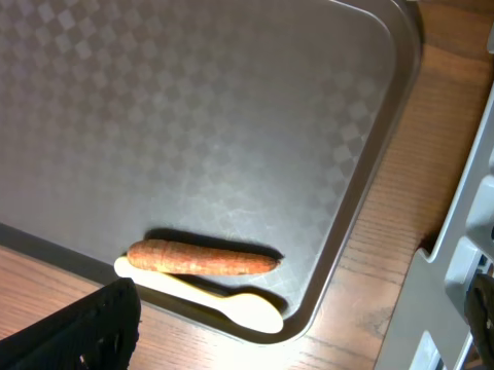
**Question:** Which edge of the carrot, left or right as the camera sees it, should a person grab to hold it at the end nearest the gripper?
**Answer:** Right

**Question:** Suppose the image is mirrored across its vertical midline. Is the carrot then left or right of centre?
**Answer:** Right

